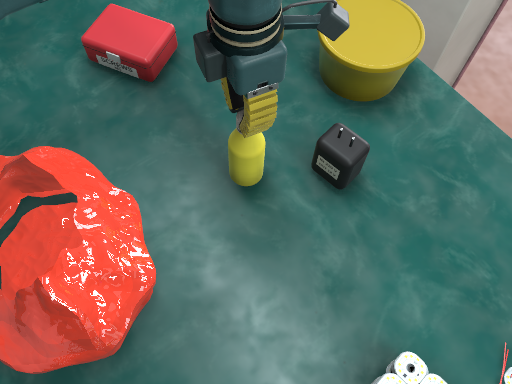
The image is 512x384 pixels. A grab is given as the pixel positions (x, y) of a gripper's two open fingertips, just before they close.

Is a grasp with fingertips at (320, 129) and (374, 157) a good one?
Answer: Yes

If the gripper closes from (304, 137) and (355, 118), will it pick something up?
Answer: No

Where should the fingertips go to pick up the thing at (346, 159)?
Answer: [[318, 129], [367, 166]]

